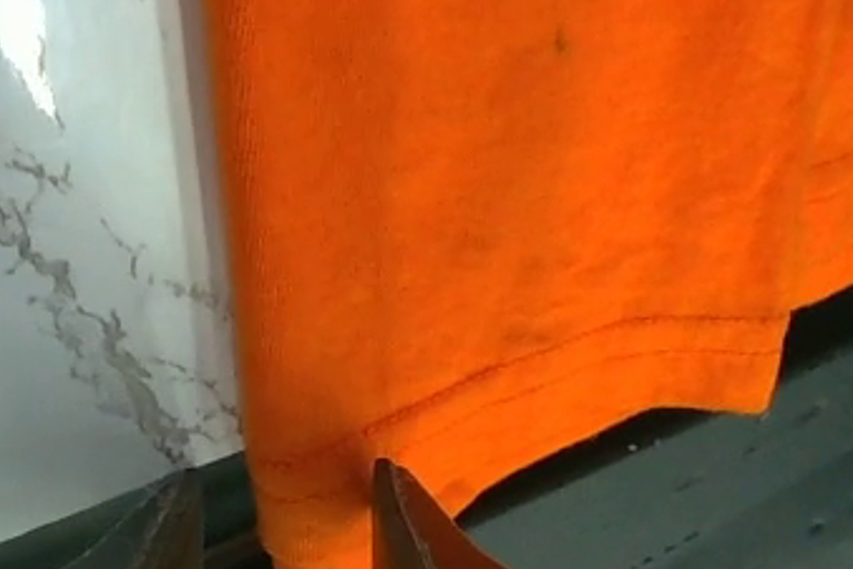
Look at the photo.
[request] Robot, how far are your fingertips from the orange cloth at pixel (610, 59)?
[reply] Approximately 3.2 in.
